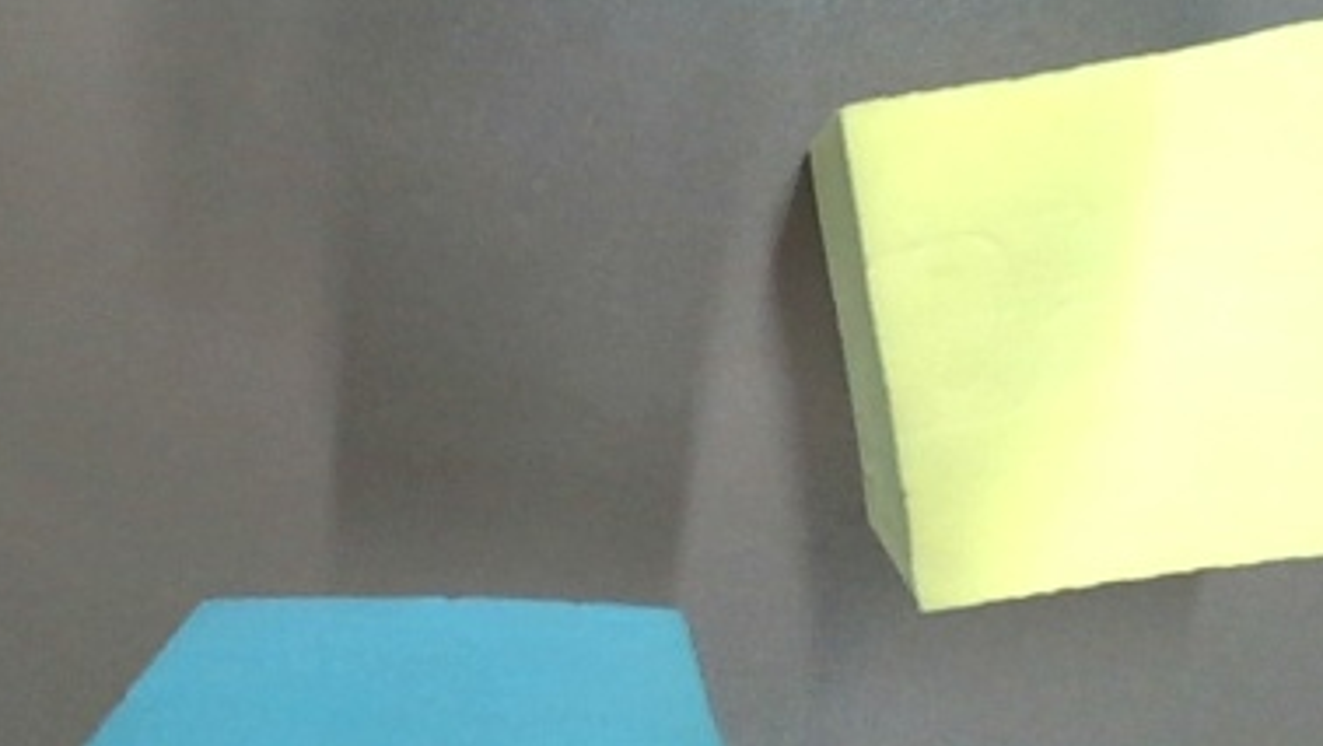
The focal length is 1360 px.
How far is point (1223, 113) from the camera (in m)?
0.160
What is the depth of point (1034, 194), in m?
0.164
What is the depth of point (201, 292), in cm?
24.3
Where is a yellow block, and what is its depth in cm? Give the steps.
Location: (1107, 271)
Opposite edges: (1079, 71), (1151, 577)
Apparent span = sqrt((1151 - 1079)**2 + (577 - 71)**2) = 511 px
Real span ~ 6.2 cm
Distance from the camera = focal length * real span / apparent span = 1360 * 6.2 / 511 = 16.5 cm
